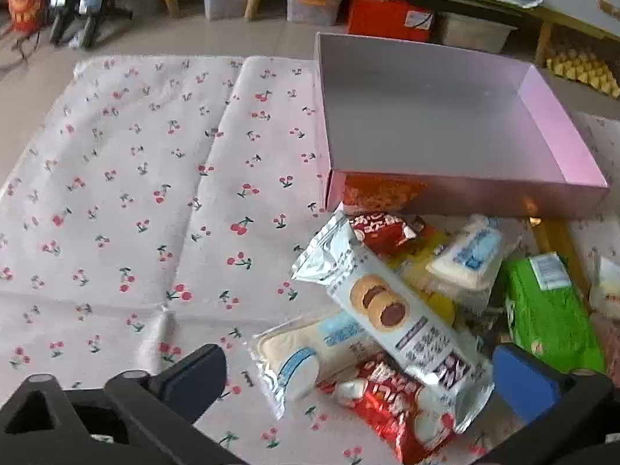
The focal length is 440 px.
Question: If someone behind the camera can't find the white-and-blue bar, should I say check to the left or right of the green packet at x=549, y=313?
Answer: left

Question: Is the right half of the image free of the red wrapper?
Answer: no

Question: When the red wrapper is dragged toward the photo's centre, which side of it leads, left or right?
Answer: left

Question: If the robot exchanged the positions of the green packet at x=549, y=313 and the white-and-blue bar, would the white-and-blue bar appear on the left or right of the green packet at x=549, y=313?
Answer: right

